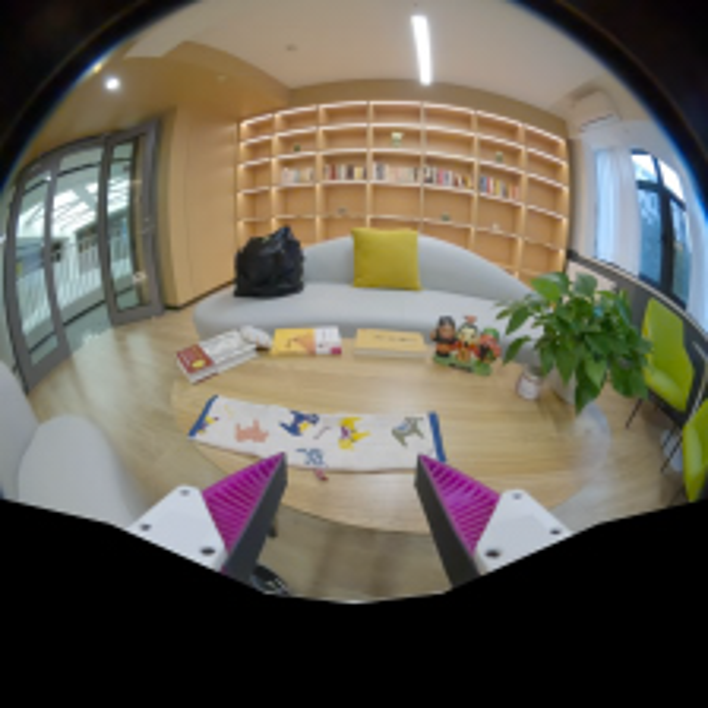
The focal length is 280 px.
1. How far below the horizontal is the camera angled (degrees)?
29
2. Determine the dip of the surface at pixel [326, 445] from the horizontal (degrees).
1
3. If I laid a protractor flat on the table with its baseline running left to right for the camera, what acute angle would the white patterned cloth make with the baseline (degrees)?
3
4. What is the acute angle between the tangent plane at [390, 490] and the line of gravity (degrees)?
90
